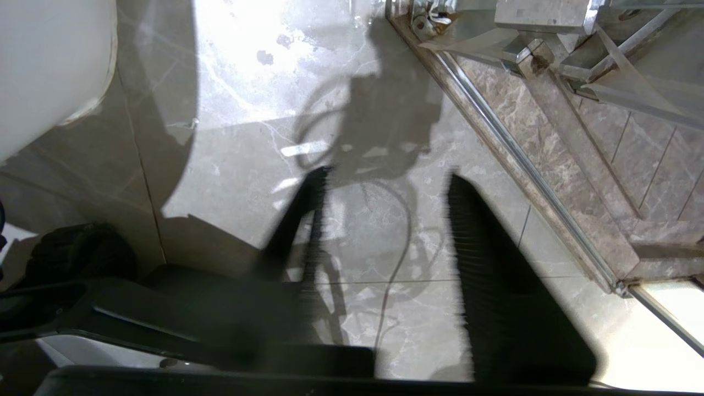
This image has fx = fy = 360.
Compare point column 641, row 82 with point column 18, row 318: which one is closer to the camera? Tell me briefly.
point column 641, row 82
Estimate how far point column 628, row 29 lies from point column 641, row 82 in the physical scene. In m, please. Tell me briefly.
~0.030m
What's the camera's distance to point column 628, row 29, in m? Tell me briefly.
About 0.159m from the camera.
